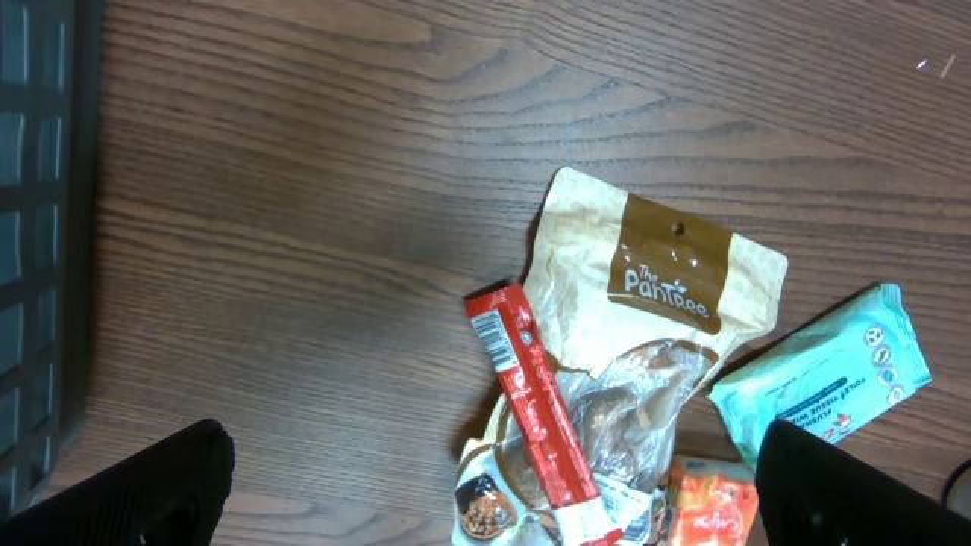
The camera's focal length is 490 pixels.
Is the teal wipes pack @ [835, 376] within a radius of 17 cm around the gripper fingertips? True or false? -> False.
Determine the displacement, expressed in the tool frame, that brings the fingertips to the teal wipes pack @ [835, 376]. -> Right 20.9 cm, then down 11.2 cm, then forward 16.6 cm.
